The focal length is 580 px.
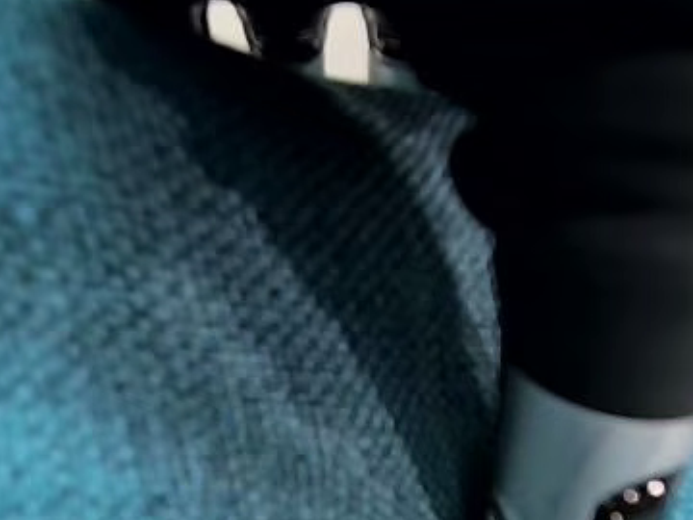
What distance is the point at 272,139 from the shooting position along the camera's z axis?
0.098 m

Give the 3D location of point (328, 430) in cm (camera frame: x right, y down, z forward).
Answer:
(-0.3, 2.6, 8.9)

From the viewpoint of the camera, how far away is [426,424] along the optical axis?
0.313 feet

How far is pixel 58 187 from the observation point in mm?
82

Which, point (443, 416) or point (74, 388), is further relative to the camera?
point (443, 416)

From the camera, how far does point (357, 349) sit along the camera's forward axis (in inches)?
3.75

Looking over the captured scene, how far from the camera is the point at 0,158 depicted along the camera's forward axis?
0.079 m

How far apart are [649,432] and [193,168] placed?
0.073 meters

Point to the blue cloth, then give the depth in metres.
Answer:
(70,418), 0.072 metres

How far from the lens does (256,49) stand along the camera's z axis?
0.394 feet

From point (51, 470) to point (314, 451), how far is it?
1.40 inches

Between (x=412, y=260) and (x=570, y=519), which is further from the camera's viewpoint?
(x=412, y=260)

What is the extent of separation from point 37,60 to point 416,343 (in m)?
0.070

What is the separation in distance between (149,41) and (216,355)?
49 millimetres

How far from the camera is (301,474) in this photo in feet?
0.276

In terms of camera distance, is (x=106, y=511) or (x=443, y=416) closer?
(x=106, y=511)

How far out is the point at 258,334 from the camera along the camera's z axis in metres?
0.089

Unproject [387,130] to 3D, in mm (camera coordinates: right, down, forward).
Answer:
(7, -23, 107)
